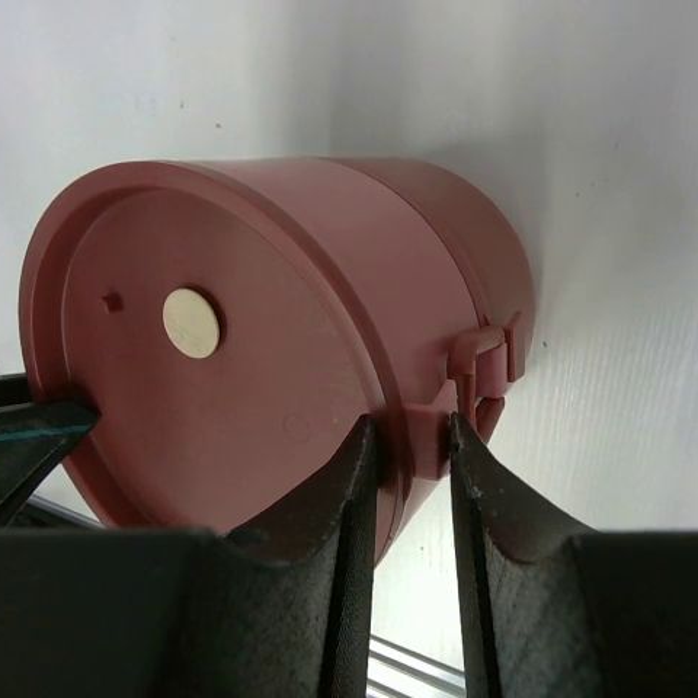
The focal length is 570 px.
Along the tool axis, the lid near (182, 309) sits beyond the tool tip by 4 cm.
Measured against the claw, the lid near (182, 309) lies left.
